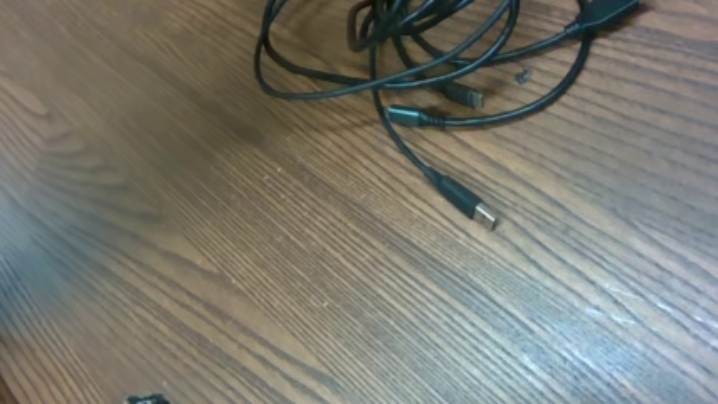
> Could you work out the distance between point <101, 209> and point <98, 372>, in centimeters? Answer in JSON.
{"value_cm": 12.6}
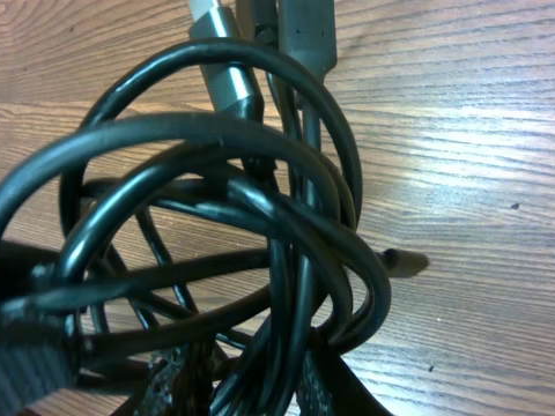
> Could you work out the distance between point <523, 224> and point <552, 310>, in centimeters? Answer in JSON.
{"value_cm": 5.3}
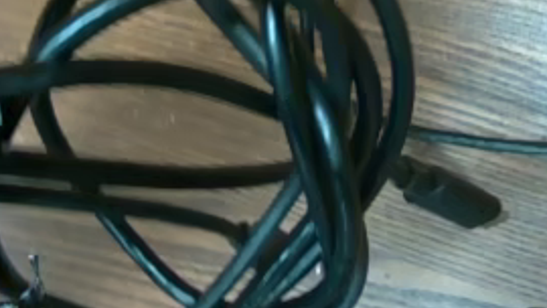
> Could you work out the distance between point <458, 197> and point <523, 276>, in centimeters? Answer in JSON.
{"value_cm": 3.9}
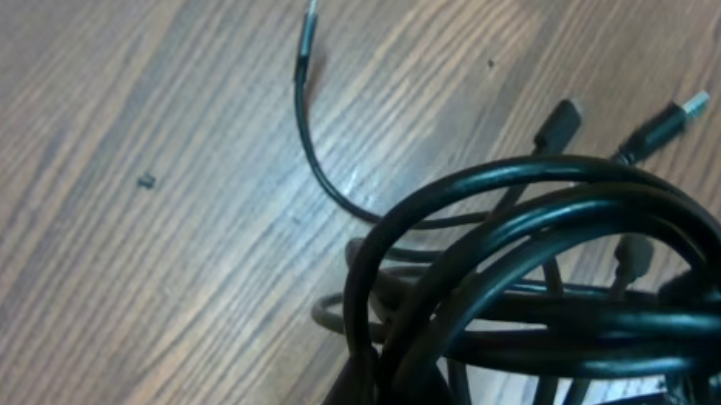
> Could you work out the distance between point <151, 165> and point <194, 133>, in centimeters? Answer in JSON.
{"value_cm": 3.0}
